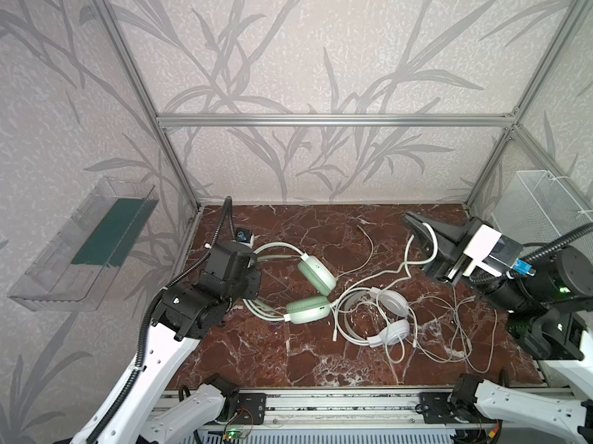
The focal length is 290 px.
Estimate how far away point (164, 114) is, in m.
0.957
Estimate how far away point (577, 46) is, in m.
0.759
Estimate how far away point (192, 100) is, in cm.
92.7
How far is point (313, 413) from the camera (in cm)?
75.6
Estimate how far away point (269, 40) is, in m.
0.803
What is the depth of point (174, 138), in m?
1.030
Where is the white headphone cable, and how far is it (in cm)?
(439, 329), 89.3 cm
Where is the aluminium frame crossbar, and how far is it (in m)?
(486, 120), 0.965 m
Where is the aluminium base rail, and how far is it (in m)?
(397, 409), 0.767 m
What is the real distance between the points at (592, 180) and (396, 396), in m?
0.756
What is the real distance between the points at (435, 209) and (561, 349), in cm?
89.9
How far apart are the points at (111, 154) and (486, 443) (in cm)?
123.0
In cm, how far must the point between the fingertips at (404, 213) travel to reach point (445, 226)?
5.7
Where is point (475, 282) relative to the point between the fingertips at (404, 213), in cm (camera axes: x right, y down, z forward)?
9.5, 9.5, -1.2
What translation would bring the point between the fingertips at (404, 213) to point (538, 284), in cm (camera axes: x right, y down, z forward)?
14.3, 8.8, -6.2
